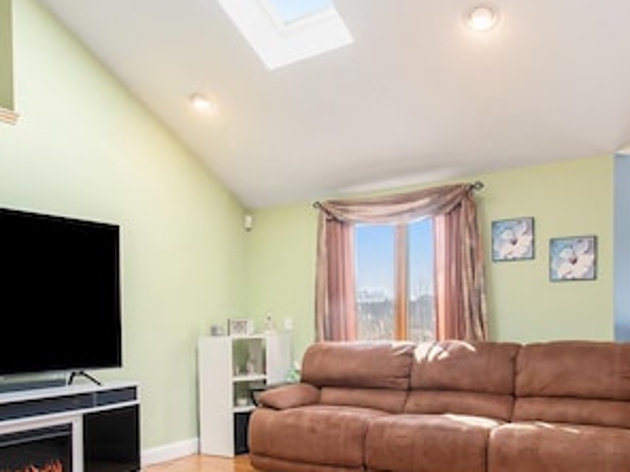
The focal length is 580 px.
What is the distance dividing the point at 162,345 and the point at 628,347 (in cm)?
336

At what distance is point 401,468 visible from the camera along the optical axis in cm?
348

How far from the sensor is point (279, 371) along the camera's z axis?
515 centimetres

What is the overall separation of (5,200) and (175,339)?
1711 millimetres

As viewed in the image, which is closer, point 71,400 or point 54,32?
point 71,400

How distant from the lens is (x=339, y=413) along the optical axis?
386 cm

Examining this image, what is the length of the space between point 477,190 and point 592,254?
100 cm

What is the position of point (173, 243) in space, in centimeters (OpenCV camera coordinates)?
(-119, 8, 483)

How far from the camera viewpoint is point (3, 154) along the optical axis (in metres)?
3.67

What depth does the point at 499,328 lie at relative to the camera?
14.9 feet

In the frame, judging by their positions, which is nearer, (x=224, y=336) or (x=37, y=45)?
(x=37, y=45)

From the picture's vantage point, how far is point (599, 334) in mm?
4142

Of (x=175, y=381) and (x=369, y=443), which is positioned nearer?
(x=369, y=443)

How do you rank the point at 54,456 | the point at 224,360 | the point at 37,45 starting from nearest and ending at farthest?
the point at 54,456, the point at 37,45, the point at 224,360

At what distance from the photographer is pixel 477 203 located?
15.6ft

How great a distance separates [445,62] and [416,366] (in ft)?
6.90

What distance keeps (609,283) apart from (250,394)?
305 centimetres

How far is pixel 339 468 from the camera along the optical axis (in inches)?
146

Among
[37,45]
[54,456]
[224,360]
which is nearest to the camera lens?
[54,456]

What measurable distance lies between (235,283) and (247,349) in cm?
67

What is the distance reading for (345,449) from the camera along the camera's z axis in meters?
3.67

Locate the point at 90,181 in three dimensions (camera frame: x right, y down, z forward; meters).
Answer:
(-1.62, -0.37, 4.19)

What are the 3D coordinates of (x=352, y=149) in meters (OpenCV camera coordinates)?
(0.29, -0.67, 4.76)
